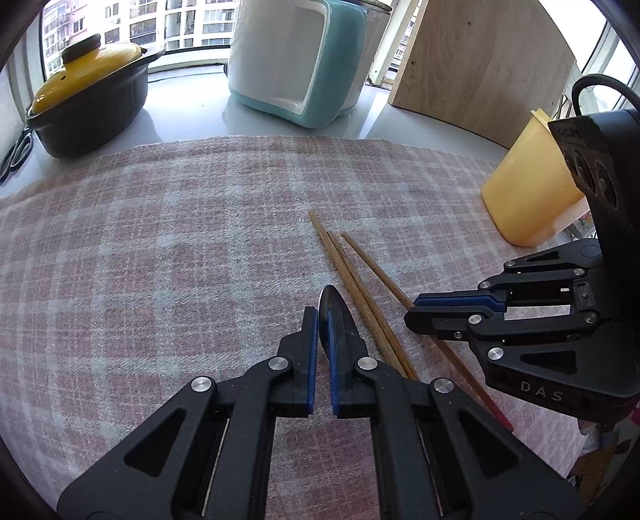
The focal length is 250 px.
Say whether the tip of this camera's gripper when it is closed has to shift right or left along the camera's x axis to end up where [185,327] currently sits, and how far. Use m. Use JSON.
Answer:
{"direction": "left", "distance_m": 0.073}

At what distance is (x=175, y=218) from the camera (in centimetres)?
14.4

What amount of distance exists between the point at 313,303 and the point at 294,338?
4.6 centimetres

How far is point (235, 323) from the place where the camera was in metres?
0.124

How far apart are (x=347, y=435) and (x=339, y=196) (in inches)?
6.52

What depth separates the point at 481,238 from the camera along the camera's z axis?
21.7cm

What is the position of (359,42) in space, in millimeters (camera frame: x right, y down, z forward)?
(29, -158, 133)

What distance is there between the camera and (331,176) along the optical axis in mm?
199

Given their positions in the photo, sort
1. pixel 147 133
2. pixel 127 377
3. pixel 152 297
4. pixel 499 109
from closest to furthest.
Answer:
pixel 127 377, pixel 152 297, pixel 147 133, pixel 499 109

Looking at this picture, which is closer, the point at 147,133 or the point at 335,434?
the point at 335,434

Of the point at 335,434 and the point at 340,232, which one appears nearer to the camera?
the point at 335,434

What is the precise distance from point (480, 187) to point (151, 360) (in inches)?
14.87

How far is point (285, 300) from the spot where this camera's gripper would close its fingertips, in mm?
22

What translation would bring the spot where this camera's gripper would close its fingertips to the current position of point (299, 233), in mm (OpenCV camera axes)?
(-14, -47, 32)

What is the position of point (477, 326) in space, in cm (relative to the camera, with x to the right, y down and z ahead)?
(7.4, 3.5, 9.6)

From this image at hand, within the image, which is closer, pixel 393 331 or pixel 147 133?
pixel 393 331

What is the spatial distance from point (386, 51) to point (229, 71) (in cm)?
27.7

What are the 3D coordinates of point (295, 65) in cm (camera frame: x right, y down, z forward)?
(-2.2, -16.3, 17.0)

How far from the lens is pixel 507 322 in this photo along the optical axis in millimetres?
86

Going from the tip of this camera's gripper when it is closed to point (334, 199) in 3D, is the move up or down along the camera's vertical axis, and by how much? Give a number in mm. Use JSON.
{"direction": "up", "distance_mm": 75}

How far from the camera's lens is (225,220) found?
153 mm

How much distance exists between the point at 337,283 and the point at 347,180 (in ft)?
0.307

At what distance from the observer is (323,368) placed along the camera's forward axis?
0.124 metres

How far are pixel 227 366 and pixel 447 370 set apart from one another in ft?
0.454

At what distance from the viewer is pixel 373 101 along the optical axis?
321 mm

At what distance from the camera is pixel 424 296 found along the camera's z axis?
0.473 feet

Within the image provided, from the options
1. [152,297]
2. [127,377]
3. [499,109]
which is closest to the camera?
[127,377]
